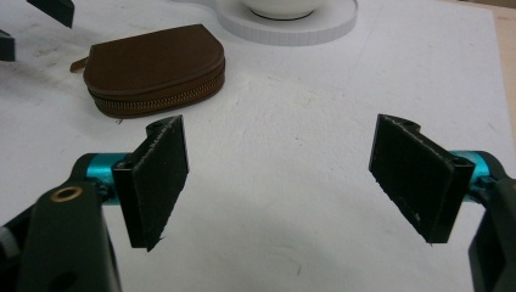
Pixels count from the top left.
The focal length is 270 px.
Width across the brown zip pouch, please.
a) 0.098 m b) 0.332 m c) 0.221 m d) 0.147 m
a) 0.098 m
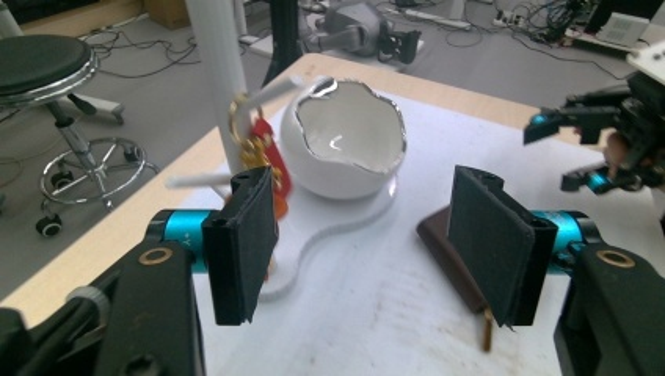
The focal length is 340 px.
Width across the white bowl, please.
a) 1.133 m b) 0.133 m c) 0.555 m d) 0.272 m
b) 0.133 m
